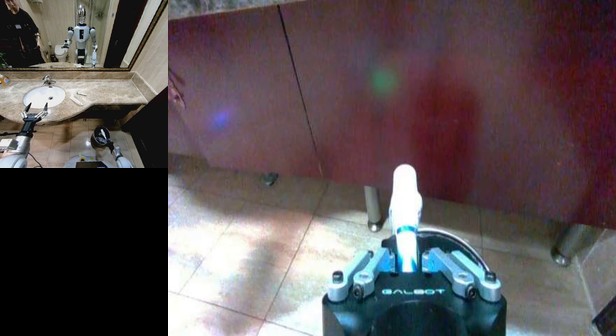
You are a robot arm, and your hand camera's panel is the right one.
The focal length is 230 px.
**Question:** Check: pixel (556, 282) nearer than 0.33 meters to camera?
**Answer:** No.

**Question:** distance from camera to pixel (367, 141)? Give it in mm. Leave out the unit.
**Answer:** 558

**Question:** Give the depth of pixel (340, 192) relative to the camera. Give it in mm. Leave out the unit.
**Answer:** 890

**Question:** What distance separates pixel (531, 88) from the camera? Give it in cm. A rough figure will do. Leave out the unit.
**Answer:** 42

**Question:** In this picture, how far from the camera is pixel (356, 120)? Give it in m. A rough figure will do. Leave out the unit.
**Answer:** 0.54

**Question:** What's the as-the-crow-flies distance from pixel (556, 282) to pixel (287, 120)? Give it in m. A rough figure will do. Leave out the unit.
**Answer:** 0.82

